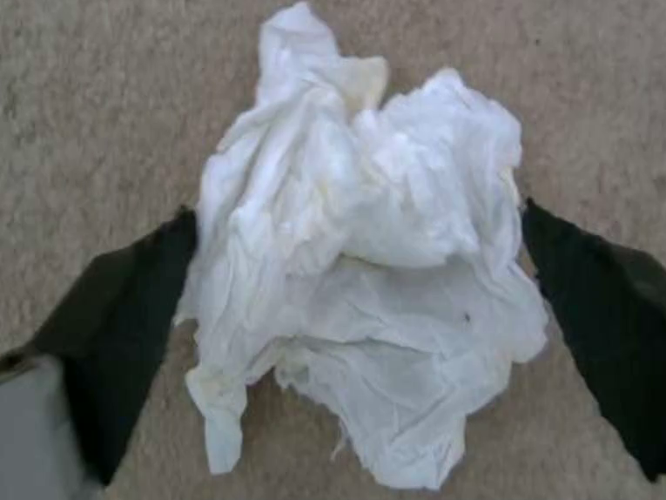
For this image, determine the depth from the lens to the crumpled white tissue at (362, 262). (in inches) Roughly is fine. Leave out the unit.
5
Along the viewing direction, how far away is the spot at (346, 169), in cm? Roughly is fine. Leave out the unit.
11
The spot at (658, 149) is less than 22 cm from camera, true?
yep
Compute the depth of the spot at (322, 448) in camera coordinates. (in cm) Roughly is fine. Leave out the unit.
13
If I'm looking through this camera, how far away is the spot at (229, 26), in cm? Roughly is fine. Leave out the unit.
14
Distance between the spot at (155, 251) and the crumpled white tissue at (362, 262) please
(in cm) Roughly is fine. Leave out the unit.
6
